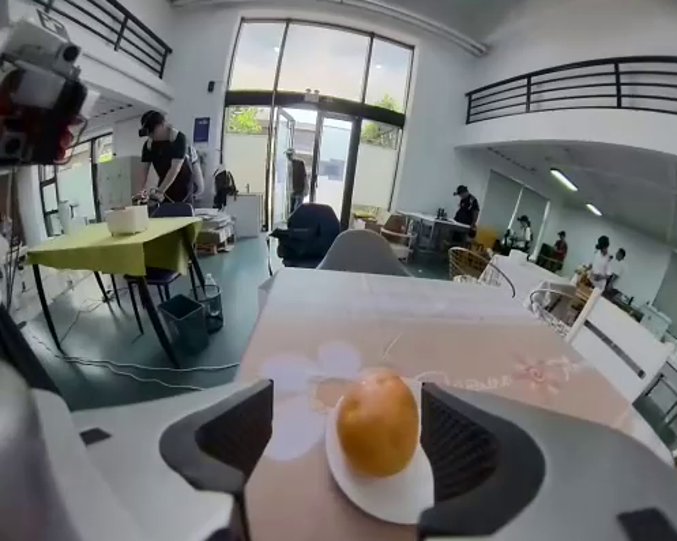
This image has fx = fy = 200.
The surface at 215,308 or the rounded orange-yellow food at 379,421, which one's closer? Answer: That would be the rounded orange-yellow food at 379,421.
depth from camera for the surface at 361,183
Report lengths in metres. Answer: I'd say 4.13 m.
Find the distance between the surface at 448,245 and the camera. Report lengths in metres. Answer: The depth is 3.32 m.
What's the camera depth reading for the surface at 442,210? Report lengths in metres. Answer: The surface at 442,210 sits about 3.25 m away.
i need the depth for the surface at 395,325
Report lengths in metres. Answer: Maybe 0.35 m.
